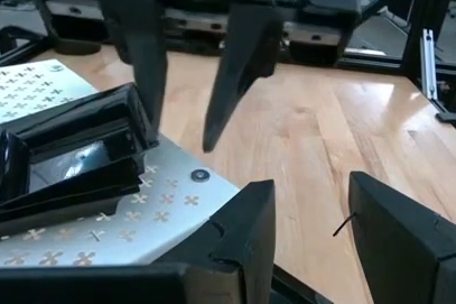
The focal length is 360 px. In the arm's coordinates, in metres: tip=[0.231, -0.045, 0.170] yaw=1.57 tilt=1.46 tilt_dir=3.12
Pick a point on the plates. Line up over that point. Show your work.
Plates: at (49, 158)
Going straight down, the gripper lands: below the image
Error right in the image: about -0.104 m
Error up in the image: about 0.042 m
Image right, in the arm's axes = (cos(yaw), sin(yaw)) = (cos(1.57), sin(1.57)) = (0.001, 1.000)
Image up, in the arm's axes = (-sin(yaw), cos(yaw)) = (-1.000, 0.001)
Move = error right * image right + error up * image up = -0.104 * (0.001, 1.000) + 0.042 * (-1.000, 0.001) = (-0.042, -0.104) m
New position = tip + move = (0.231, -0.045) + (-0.042, -0.104) = (0.189, -0.149) m
Distance to move = sqrt((-0.042)^2 + (-0.104)^2) = 0.112 m
Lined up already (within 0.02 m)? 0.112 >= 0.02, so no
